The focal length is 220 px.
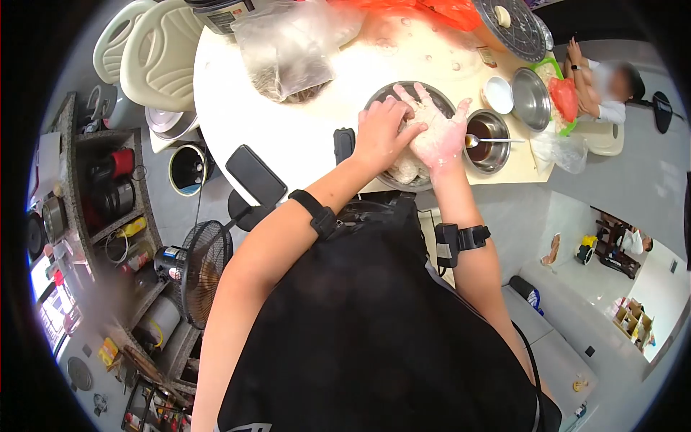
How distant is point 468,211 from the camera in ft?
1.09

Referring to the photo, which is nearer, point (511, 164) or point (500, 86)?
point (500, 86)

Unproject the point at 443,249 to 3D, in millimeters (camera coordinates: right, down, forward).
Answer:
(120, 42, 322)

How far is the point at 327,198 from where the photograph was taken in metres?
0.30

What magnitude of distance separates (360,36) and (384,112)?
29.9 cm

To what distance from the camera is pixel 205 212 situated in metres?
1.10

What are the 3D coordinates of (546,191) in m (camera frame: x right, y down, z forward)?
(1.712, -0.284, 1.536)

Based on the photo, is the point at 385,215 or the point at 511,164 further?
the point at 511,164

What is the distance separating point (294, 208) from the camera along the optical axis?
0.28 metres

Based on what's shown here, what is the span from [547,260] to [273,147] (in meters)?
2.61

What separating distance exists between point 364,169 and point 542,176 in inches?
29.37

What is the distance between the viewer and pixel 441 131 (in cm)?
33.5

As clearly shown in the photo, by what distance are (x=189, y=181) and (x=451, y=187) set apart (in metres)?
1.26

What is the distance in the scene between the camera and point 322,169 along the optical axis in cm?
50.8

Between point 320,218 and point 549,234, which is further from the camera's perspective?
point 549,234

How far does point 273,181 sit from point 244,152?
0.345 ft

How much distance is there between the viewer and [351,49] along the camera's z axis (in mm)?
421

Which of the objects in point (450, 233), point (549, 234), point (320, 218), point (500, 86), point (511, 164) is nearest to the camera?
point (320, 218)

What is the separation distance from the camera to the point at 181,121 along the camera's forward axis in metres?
0.63

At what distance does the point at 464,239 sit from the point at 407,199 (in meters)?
0.17

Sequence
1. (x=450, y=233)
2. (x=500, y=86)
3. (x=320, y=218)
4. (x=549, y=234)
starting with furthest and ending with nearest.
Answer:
(x=549, y=234) → (x=500, y=86) → (x=450, y=233) → (x=320, y=218)

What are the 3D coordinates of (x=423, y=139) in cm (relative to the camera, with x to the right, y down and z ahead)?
(10.1, -14.0, 35.1)

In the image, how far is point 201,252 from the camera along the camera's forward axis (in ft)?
1.90
